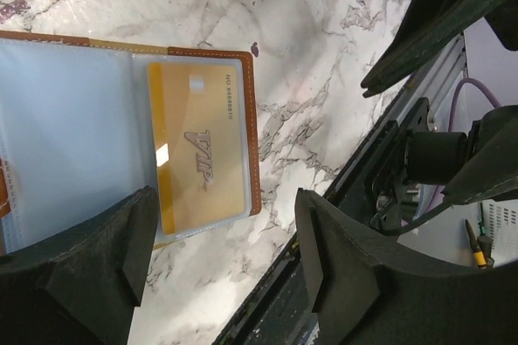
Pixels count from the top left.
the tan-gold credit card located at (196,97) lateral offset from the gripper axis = 1.6 centimeters left.
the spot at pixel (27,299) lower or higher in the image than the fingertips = Lower.
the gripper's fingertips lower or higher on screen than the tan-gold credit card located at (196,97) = Lower.
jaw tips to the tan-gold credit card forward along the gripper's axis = 5.7 centimeters.
